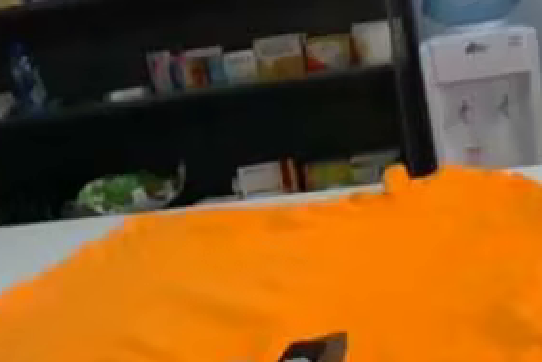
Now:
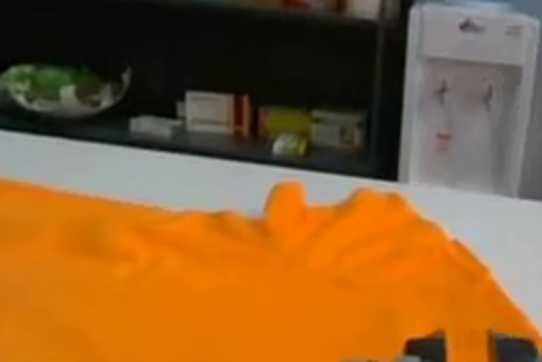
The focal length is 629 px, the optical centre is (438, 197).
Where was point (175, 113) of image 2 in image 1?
[231, 190]
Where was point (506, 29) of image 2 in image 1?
[507, 42]
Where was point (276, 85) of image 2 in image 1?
[314, 142]
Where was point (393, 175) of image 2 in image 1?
hidden
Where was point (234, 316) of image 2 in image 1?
[381, 270]
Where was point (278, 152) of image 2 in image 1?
hidden
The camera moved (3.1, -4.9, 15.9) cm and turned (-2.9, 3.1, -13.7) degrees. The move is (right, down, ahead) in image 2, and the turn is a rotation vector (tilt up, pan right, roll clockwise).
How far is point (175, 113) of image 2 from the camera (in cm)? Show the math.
Same point in image 1: (231, 190)
Lens distortion: small
Corrected for the turn = (231, 190) rotated by (2.9, -3.1, 13.7) degrees = (204, 104)
Disparity in x = 204 - 175 = 29 px
Pixels from centre = 204 - 438 = -234 px
Depth = (focal length * move right - pixels from centre * move ahead) / disparity = (629 * 3.1 - (-234) * 15.9) / 29 = (1949.9 - (-3720.6)) / 29 = 5670.5 / 29 = 195.5 cm
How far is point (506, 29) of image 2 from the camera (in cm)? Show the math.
Same point in image 1: (507, 42)
Lens distortion: small
Corrected for the turn = (507, 42) rotated by (2.9, -3.1, 13.7) degrees = (512, 26)
Disparity in x = 512 - 506 = 6 px, too small to triangulate
Depth by eye ~ 139.2 cm
